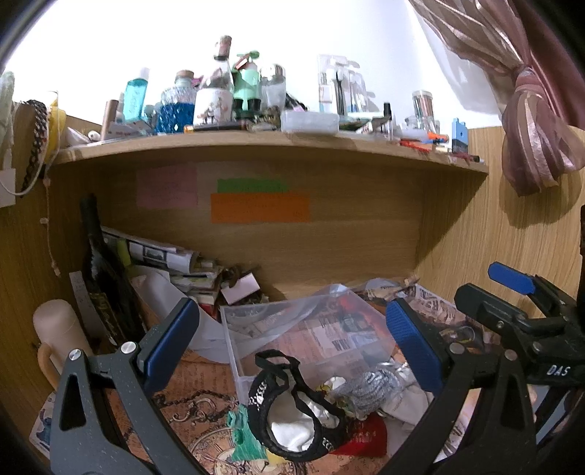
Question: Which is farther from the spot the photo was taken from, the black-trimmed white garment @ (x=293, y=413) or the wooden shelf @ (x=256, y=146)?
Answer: the wooden shelf

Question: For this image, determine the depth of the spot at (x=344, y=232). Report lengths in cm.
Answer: 51.3 centimeters

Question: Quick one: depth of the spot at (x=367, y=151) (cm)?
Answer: 25.6 centimeters

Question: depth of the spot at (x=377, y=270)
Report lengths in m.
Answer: 0.557 meters

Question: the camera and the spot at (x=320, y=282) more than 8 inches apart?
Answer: yes

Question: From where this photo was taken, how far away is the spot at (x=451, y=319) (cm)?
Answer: 40.8 centimeters

